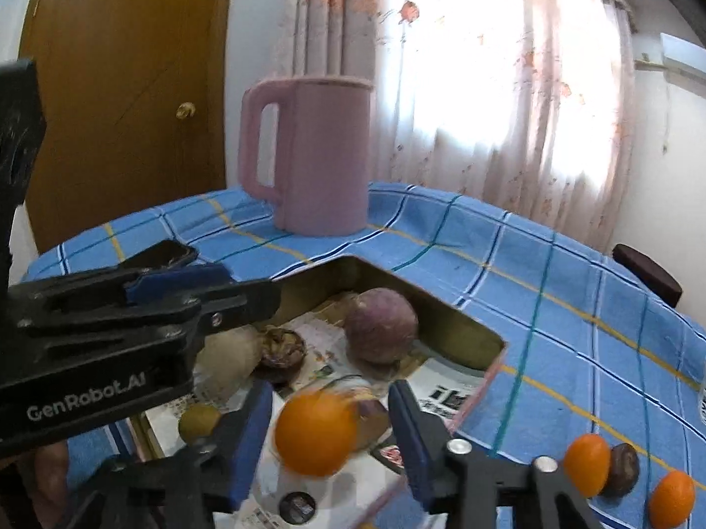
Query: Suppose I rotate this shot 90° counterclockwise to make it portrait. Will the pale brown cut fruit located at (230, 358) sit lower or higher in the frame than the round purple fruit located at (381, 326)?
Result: lower
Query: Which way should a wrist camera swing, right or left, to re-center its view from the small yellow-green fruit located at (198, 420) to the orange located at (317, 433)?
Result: right
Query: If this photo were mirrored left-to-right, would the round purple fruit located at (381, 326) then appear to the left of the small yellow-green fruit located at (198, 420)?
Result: yes
